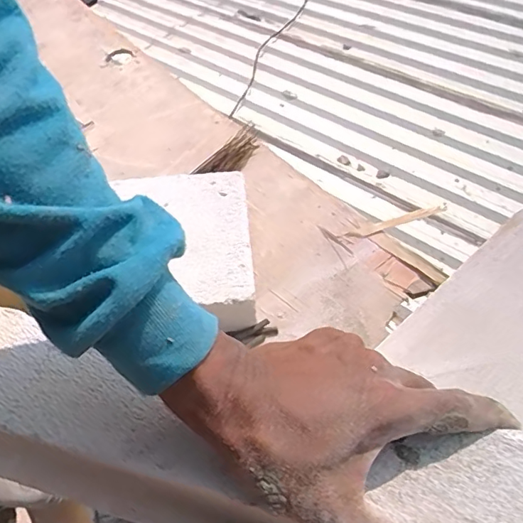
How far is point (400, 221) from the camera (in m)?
0.68
